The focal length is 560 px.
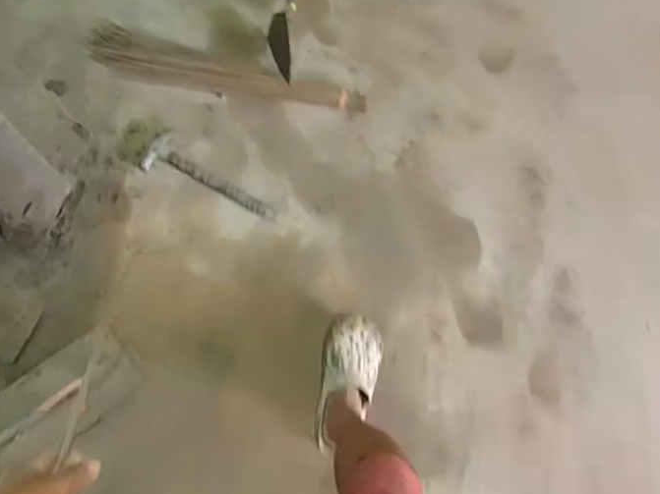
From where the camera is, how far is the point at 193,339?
4.187ft

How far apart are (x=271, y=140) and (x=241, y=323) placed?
1.478ft

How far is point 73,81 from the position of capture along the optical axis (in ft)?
4.177

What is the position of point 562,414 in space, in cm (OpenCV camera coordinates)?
(48.8, 35.9, 132.9)

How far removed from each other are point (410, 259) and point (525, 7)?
2.376ft

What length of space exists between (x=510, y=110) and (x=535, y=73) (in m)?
0.117

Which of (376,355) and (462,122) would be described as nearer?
(376,355)

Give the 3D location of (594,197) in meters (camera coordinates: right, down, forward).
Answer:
(0.618, -0.122, 1.450)

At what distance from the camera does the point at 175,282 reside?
1.264m

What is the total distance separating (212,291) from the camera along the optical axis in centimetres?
128.6

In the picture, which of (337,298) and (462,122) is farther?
(462,122)

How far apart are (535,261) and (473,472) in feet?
1.621

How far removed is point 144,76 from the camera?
129.2cm

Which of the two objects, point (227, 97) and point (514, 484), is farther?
point (227, 97)

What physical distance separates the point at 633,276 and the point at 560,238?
0.649 ft

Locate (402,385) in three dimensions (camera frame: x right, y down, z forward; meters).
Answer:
(0.152, 0.305, 1.307)

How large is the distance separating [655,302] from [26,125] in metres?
1.567

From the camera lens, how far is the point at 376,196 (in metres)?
1.376

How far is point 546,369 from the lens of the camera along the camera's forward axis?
1.357 meters

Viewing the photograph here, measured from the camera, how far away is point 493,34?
150.7 centimetres

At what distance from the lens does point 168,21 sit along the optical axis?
1298 mm
